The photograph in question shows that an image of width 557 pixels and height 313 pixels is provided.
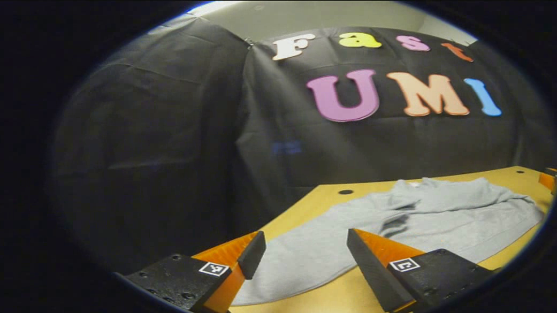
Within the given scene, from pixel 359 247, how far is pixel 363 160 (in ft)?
2.010

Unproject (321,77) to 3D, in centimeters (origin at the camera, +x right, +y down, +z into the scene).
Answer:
(17.7, -40.3, 66.7)

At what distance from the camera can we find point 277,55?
749 mm

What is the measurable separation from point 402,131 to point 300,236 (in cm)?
60.7

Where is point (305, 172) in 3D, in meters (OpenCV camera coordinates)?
(0.116, 0.079, 0.736)

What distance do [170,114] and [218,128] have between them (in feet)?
0.836

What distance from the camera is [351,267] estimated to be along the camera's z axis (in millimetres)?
168

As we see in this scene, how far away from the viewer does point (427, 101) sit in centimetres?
47.3

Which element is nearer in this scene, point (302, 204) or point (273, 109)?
point (302, 204)

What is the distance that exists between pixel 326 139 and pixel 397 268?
2.206 feet

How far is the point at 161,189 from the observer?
0.460m

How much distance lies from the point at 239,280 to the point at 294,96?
2.532ft

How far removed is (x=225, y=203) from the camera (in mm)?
747

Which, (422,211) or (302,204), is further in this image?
(302,204)

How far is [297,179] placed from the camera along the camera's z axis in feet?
2.461

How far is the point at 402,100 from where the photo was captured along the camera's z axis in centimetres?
53.2

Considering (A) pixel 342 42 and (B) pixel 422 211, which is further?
(A) pixel 342 42

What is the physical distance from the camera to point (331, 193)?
564 mm

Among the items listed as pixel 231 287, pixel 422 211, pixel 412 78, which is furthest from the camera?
pixel 412 78

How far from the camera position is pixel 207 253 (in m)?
0.088

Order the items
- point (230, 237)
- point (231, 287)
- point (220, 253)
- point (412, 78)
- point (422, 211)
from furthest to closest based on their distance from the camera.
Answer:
point (230, 237) > point (412, 78) > point (422, 211) > point (220, 253) > point (231, 287)

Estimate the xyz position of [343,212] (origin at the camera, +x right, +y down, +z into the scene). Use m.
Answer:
(0.145, 0.143, 0.346)

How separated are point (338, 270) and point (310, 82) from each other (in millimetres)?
762
